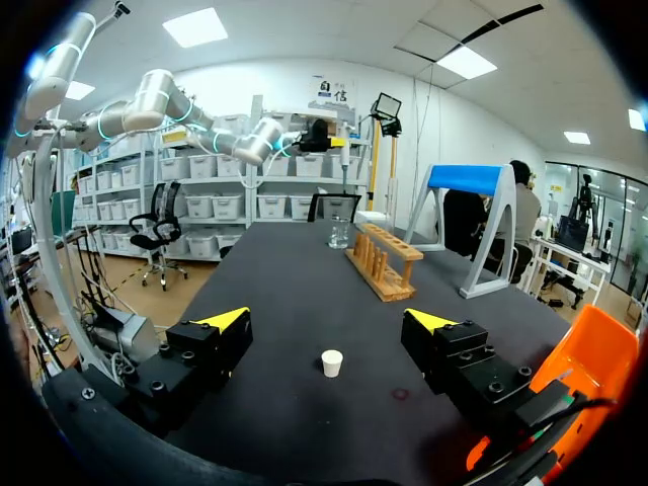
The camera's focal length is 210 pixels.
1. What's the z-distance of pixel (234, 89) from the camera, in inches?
About 80.6 inches.
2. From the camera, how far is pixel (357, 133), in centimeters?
About 241.1 centimeters.
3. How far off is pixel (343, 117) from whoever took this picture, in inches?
About 92.8 inches.
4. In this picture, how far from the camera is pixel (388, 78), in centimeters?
About 226.2 centimeters.
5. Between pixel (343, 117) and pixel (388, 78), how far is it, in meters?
About 0.956 meters.
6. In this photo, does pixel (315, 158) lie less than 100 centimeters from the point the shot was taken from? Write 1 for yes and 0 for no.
0
